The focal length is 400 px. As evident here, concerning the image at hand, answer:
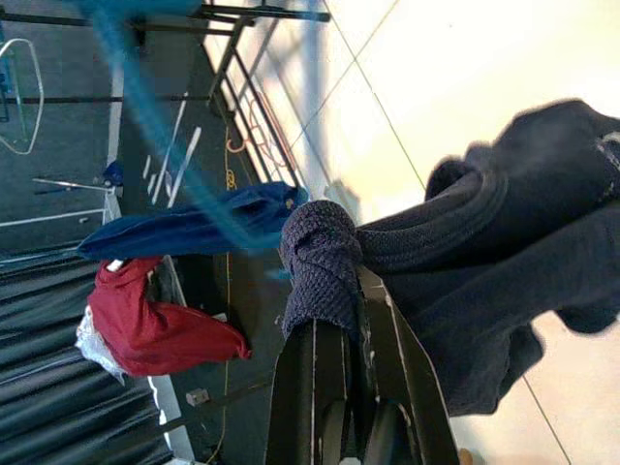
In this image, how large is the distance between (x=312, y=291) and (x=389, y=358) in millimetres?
20

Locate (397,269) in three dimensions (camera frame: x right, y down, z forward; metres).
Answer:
(0.024, 0.011, 0.117)

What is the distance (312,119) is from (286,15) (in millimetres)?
295

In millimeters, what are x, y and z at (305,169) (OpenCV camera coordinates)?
(-31, -211, 1296)

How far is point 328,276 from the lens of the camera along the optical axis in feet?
0.270

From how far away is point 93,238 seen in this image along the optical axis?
32.04 inches

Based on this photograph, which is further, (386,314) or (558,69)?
(558,69)

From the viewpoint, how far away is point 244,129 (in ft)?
5.068

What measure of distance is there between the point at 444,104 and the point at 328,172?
43.2 centimetres

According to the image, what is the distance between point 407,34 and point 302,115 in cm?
44.2

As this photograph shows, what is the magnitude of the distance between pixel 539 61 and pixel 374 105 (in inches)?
15.68

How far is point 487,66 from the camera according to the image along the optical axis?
77.3 centimetres

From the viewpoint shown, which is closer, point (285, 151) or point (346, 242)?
point (346, 242)

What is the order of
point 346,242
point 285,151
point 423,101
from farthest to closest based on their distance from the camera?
point 285,151 → point 423,101 → point 346,242

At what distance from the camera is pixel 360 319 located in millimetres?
78

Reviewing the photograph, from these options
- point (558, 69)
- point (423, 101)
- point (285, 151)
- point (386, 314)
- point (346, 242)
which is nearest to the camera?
point (386, 314)

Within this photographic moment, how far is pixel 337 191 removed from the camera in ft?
3.914

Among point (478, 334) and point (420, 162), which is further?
point (420, 162)

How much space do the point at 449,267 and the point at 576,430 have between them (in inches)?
34.24

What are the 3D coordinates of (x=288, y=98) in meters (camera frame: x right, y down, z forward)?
(-0.089, -0.446, 1.299)

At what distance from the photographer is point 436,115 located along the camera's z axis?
88.0 centimetres

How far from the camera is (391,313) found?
0.077 m

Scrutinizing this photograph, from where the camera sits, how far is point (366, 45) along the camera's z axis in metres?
0.996
